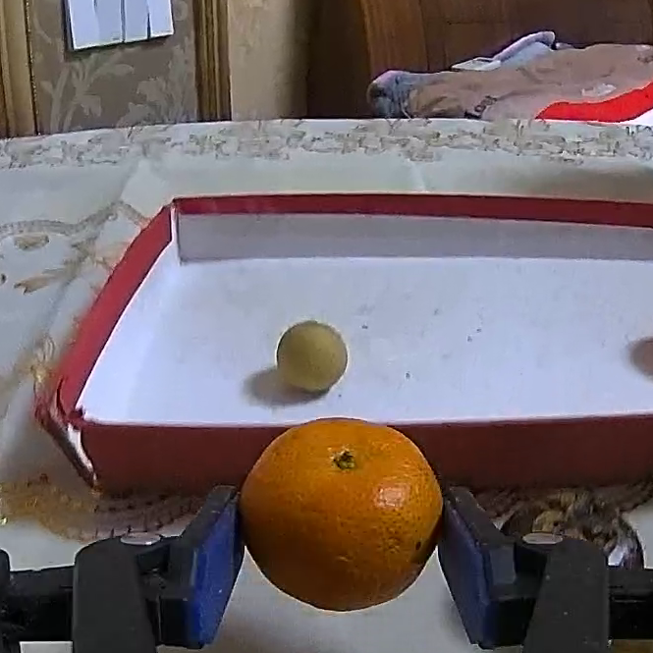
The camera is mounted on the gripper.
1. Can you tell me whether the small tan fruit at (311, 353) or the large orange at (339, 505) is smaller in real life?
The small tan fruit
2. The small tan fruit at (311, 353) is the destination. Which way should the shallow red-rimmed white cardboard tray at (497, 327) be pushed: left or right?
Left
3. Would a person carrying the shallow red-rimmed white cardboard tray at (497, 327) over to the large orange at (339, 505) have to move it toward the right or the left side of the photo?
Left
